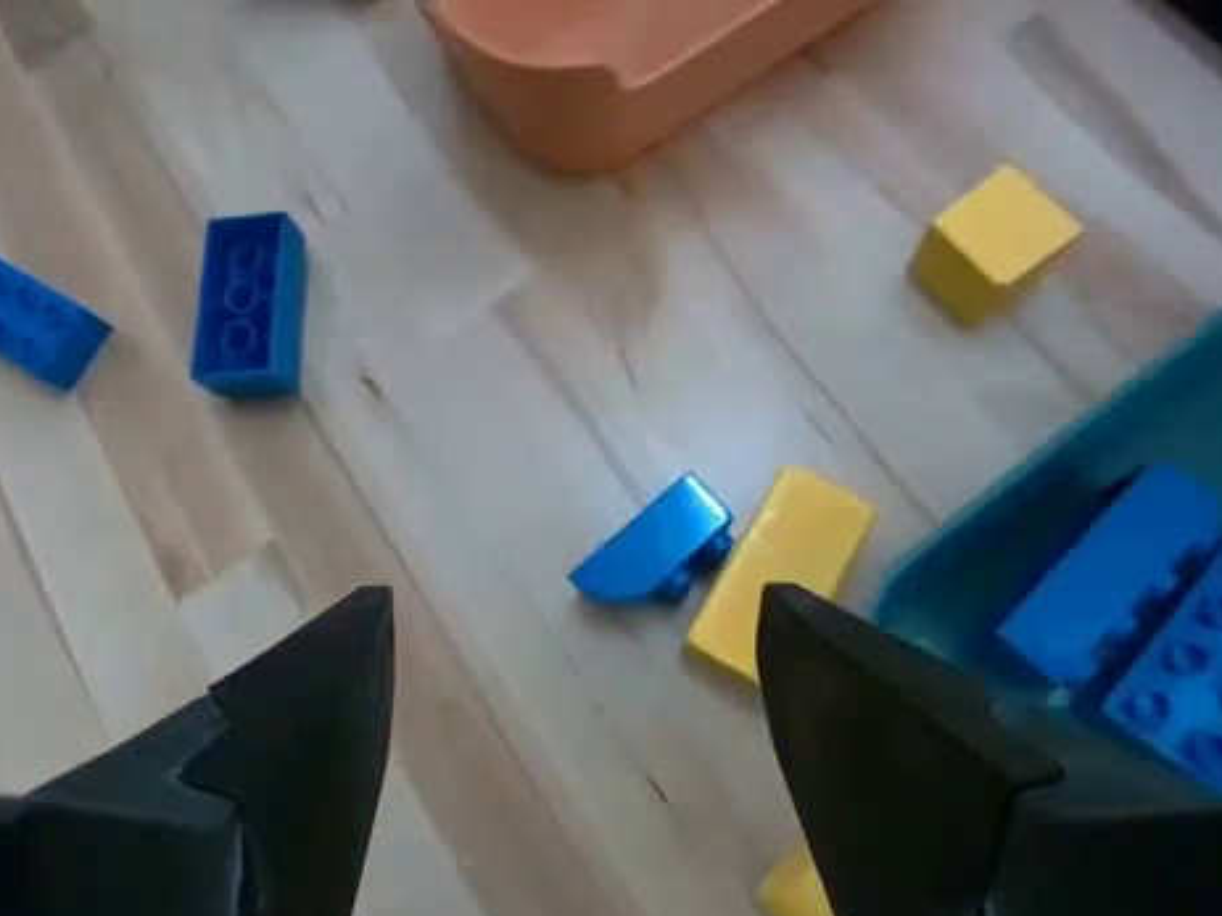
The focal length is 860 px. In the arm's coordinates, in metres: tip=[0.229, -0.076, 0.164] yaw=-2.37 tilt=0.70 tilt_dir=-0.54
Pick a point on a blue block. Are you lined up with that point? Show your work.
Blue block: pixel (246, 355)
Going straight down, the gripper lands at: (637, 702)
Gap right in the picture ≈ -0.131 m
Gap up in the picture ≈ 0.121 m
Picture right, in the arm's axes = (cos(yaw), sin(yaw)) = (cos(-2.37), sin(-2.37)) = (-0.717, -0.697)
Picture up, in the arm's axes = (-sin(yaw), cos(yaw)) = (0.697, -0.717)
Move = gap right × picture right + gap up × picture up = -0.131 × (-0.717, -0.697) + 0.121 × (0.697, -0.717) = (0.178, 0.005) m
Target = tip + move = (0.229, -0.076) + (0.178, 0.005) = (0.407, -0.071) m
Length of the move = √(0.178² + 0.005²) = 0.178 m
Lined up (within 0.02 m)? 0.178 ≥ 0.02, so no
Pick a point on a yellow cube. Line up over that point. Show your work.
Yellow cube: pixel (1001, 233)
Going straight down, the gripper lands at: (637, 702)
Gap right in the picture ≈ 0.115 m
Gap up in the picture ≈ 0.132 m
Picture right, in the arm's axes = (cos(yaw), sin(yaw)) = (cos(-2.37), sin(-2.37)) = (-0.717, -0.697)
Picture up, in the arm's axes = (-sin(yaw), cos(yaw)) = (0.697, -0.717)
Move = gap right × picture right + gap up × picture up = 0.115 × (-0.717, -0.697) + 0.132 × (0.697, -0.717) = (0.010, -0.175) m
Target = tip + move = (0.229, -0.076) + (0.010, -0.175) = (0.239, -0.251) m
Length of the move = √(0.010² + (-0.175)²) = 0.175 m
Lined up already (within 0.02 m)? 0.175 ≥ 0.02, so no
